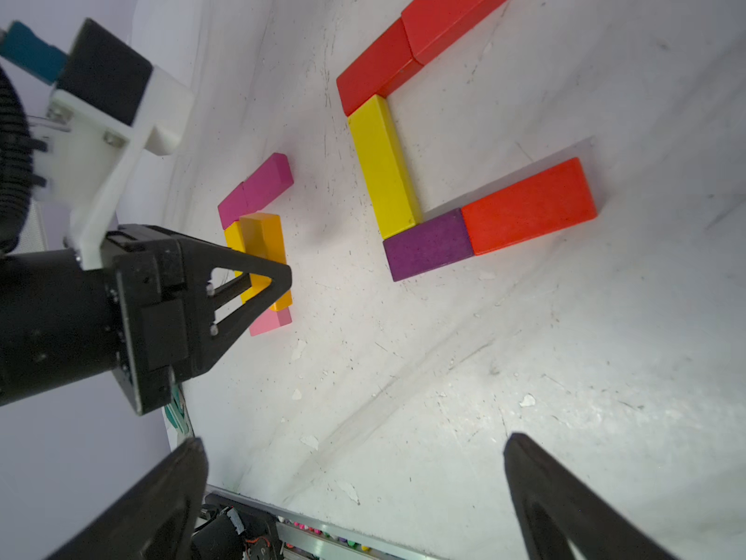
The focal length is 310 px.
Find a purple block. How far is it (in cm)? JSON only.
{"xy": [428, 245], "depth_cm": 20.5}
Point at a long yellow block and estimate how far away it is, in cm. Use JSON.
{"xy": [387, 164], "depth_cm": 21.8}
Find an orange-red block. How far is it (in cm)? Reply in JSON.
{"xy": [531, 206], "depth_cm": 16.8}
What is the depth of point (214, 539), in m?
0.429
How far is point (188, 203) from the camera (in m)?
0.458
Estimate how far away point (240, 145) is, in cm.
35.5
